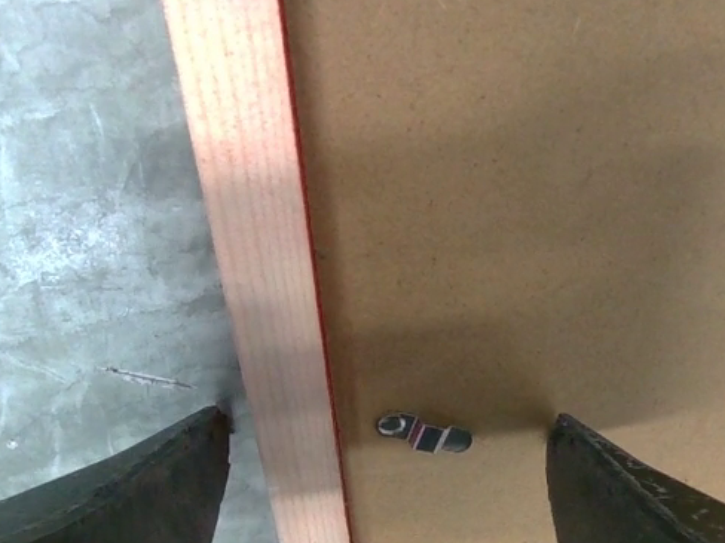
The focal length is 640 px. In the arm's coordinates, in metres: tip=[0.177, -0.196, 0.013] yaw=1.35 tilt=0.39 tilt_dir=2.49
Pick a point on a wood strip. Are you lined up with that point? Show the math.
Wood strip: at (223, 20)
Going straight down, the gripper lands at: (384, 410)
Offset right in the picture ≈ -0.025 m
Offset up in the picture ≈ 0.084 m
Picture right, in the arm's axes = (cos(yaw), sin(yaw)) = (cos(1.35), sin(1.35)) = (0.219, 0.976)
Picture up, in the arm's axes = (-sin(yaw), cos(yaw)) = (-0.976, 0.219)
Move = offset right × picture right + offset up × picture up = -0.025 × (0.219, 0.976) + 0.084 × (-0.976, 0.219) = (-0.087, -0.006) m
Target = tip + move = (0.177, -0.196) + (-0.087, -0.006) = (0.090, -0.202) m
Length of the move = √((-0.087)² + (-0.006)²) = 0.087 m
Lined up (within 0.02 m)? 0.087 ≥ 0.02, so no
